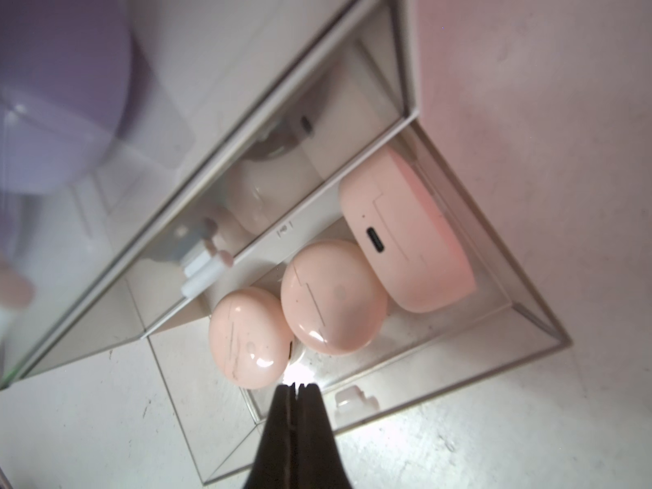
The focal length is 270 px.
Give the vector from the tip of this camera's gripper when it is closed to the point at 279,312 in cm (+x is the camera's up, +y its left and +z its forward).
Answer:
(1.9, 1.7, 4.1)

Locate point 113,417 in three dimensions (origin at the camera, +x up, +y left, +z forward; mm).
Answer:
(-135, 179, 216)

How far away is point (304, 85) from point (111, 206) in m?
0.047

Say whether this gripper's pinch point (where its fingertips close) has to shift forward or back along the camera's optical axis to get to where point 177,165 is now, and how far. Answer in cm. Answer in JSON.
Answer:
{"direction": "back", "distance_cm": 4.4}

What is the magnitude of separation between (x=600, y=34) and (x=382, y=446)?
181mm

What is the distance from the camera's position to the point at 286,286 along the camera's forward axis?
12.3cm

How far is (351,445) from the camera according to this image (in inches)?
5.61

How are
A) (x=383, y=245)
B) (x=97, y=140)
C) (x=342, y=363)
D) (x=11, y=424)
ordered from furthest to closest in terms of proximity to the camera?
(x=11, y=424) → (x=342, y=363) → (x=383, y=245) → (x=97, y=140)

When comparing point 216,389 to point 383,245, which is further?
point 216,389

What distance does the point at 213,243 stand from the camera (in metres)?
0.083

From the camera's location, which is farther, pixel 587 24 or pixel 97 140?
pixel 587 24

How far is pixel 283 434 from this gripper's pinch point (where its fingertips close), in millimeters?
26

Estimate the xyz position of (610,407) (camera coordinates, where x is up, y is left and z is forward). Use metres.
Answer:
(-0.055, -0.102, 0.108)

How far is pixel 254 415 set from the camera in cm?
16.5

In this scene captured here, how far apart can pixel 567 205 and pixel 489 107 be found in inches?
1.83

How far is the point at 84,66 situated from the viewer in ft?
0.141

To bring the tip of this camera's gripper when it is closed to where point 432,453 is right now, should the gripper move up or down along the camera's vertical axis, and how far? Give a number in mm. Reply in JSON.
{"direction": "down", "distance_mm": 38}

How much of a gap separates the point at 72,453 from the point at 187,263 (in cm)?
31.0

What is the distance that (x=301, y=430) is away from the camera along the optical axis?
0.072 m

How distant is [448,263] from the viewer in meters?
0.089

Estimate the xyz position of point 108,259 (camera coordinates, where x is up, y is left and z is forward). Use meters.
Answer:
(-0.003, 0.051, 0.060)

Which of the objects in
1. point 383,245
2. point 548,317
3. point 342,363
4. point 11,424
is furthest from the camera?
point 11,424

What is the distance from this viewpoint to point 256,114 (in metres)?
0.046

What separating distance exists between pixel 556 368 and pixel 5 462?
1.755ft

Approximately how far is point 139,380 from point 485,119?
0.894ft

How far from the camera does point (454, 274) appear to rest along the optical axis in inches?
3.52
